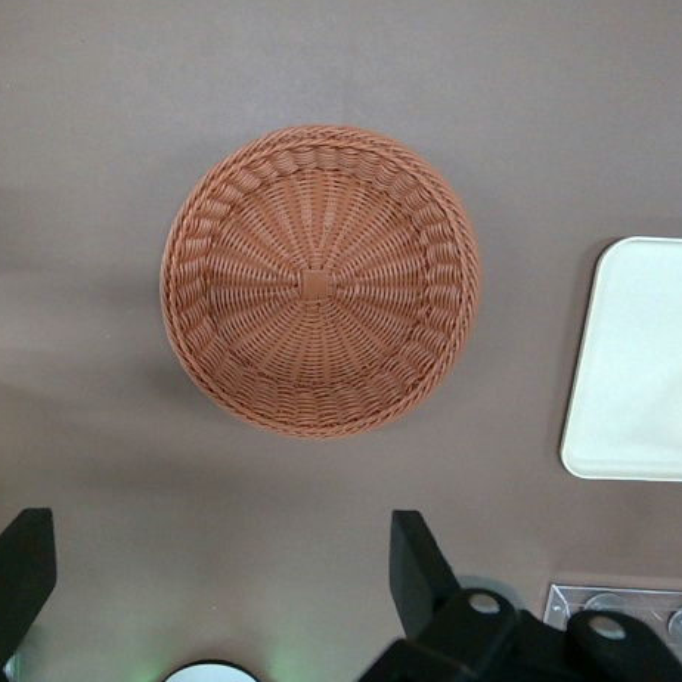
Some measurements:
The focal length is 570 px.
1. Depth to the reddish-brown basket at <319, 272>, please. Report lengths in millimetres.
563 millimetres
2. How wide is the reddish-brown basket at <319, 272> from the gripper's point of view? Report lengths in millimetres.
289 millimetres
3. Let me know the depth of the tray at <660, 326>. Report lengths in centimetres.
59.1 centimetres
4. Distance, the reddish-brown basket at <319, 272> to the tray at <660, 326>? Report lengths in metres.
0.362 metres
